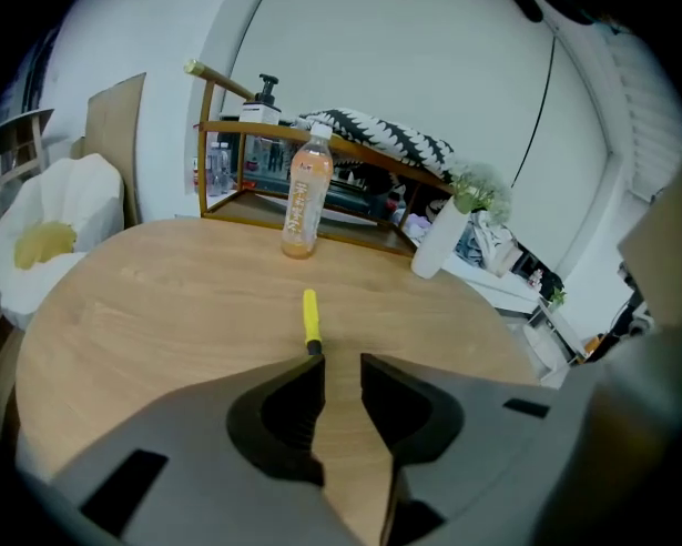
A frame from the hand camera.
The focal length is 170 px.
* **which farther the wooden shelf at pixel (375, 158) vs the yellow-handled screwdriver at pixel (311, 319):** wooden shelf
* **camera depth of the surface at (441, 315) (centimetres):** 29.2
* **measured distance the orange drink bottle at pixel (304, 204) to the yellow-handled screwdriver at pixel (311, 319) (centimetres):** 16.7
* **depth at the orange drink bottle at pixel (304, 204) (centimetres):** 24.2
